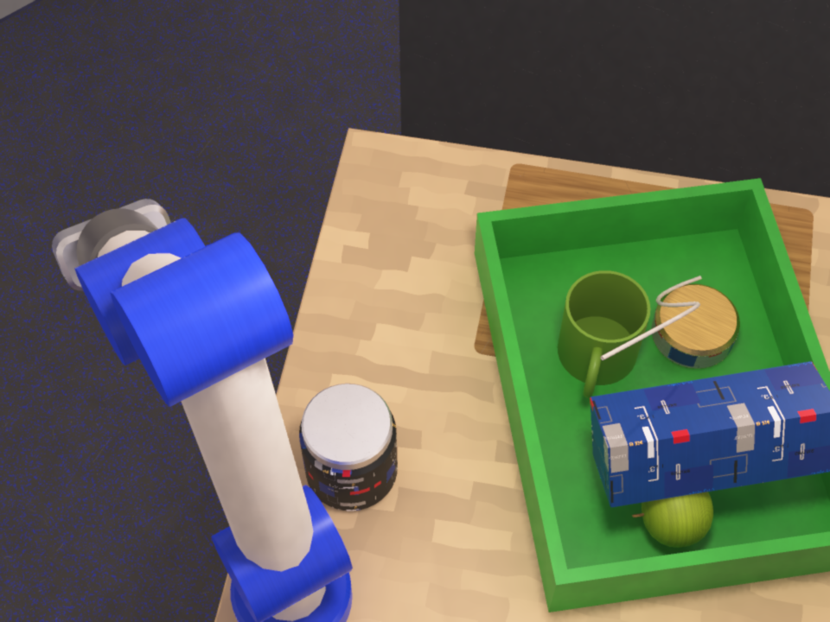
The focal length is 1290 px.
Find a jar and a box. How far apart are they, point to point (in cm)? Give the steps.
Jar: pixel (349, 447), depth ≈ 115.6 cm
Box: pixel (711, 434), depth ≈ 112.5 cm
Difference in the image plane ≈ 31.7 cm
Depth difference = 115.6 - 112.5 = 3.1 cm
Total distance = √(difference in the image plane² + depth difference²) = √(31.7² + 3.1²) = 31.9 cm
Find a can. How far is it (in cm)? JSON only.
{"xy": [697, 329], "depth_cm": 129.7}
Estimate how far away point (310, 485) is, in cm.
122.9
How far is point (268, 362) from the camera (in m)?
2.316
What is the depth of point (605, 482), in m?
1.166
